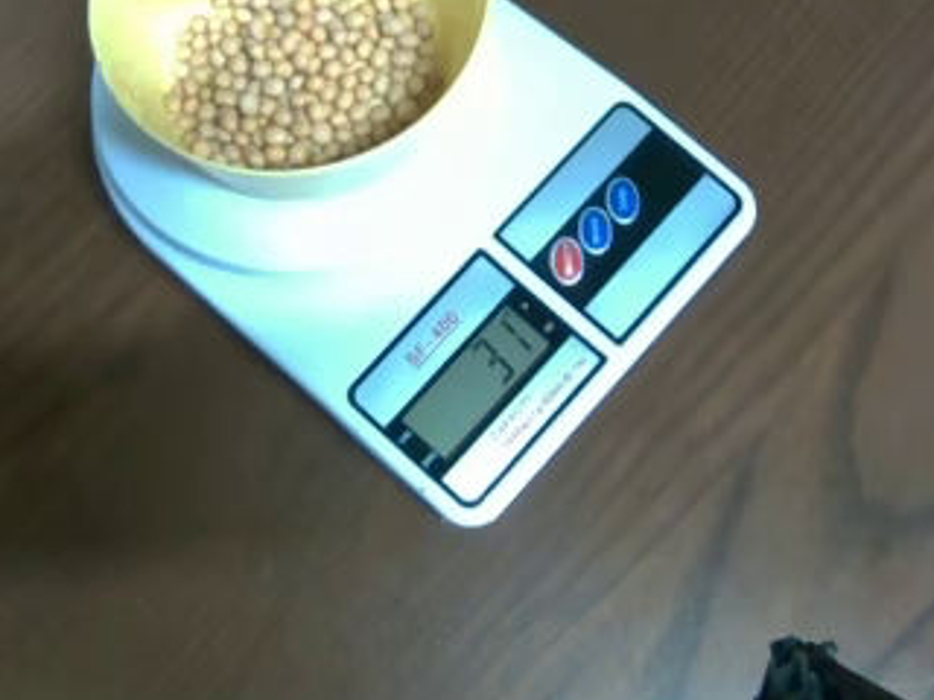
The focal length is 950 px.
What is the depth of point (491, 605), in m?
0.31
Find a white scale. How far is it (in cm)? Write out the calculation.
Position in the image: (456, 293)
Endpoints: (256, 344), (539, 25)
Span in the image = sqrt((539 - 256)**2 + (344 - 25)**2) = 426 px
True span ~ 15.1 cm
Depth = focal length * true span / span in the image = 950 * 15.1 / 426 = 33.7 cm
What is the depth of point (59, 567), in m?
0.32
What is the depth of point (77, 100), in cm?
37.1
